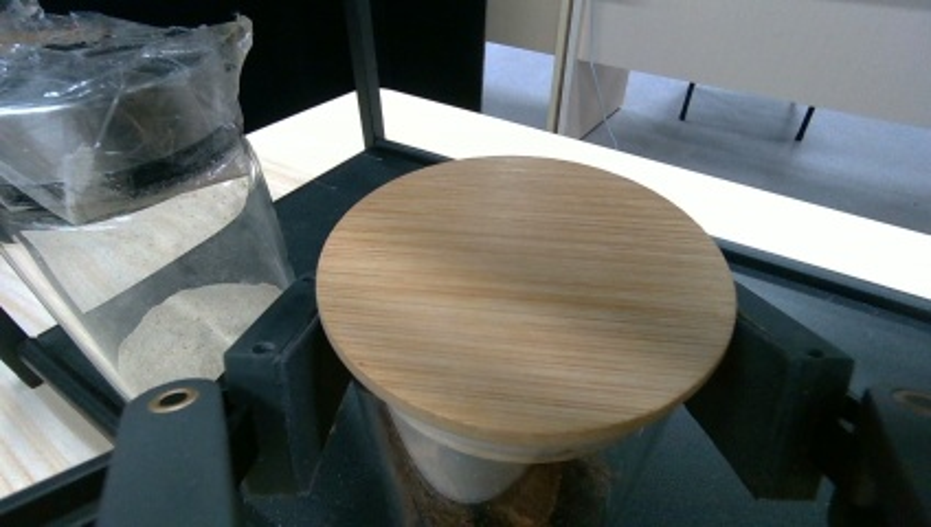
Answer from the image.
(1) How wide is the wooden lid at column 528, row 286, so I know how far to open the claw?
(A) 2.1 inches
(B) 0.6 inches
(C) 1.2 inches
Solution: (A) 2.1 inches
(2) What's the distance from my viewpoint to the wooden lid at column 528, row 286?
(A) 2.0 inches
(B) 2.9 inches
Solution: (B) 2.9 inches
